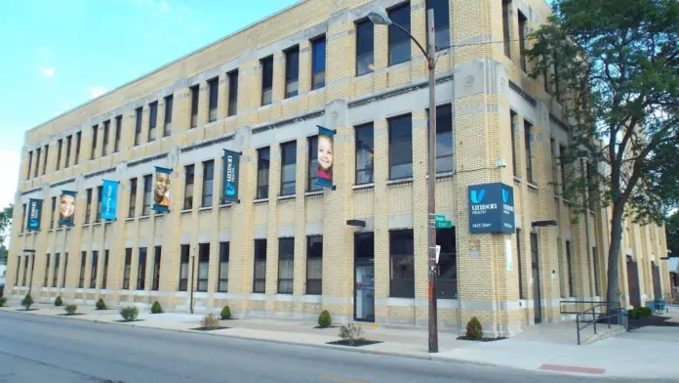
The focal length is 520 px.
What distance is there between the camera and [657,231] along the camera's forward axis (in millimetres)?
44594

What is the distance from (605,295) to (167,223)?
2314 cm

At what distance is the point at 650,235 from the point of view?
41.4 metres

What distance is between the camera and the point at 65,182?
38.5 metres

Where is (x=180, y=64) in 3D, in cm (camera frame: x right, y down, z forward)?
(-942, -751, 3095)

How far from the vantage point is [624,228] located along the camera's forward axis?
32.4 meters

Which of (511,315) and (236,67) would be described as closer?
(511,315)

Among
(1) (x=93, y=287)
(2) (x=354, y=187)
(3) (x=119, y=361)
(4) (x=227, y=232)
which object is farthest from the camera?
(1) (x=93, y=287)

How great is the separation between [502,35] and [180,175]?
18287 mm

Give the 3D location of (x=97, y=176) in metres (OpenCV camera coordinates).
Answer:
(-16.51, -1.03, 35.47)

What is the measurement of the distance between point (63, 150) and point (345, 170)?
28645mm

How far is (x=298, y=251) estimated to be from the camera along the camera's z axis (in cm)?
2264

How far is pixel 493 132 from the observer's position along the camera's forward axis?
1788 cm

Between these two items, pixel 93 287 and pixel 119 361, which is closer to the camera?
pixel 119 361

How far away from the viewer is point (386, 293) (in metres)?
19.5

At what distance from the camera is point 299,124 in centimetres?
2364

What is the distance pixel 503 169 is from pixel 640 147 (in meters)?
7.70

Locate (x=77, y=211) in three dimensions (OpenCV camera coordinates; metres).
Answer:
(-18.30, 1.40, 36.41)

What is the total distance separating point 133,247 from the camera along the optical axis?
31.0 meters

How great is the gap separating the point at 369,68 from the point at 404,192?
5769mm

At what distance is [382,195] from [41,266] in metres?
31.2

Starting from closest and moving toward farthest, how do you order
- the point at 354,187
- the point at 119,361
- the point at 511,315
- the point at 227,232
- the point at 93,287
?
the point at 119,361
the point at 511,315
the point at 354,187
the point at 227,232
the point at 93,287

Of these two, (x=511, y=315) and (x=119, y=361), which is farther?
(x=511, y=315)
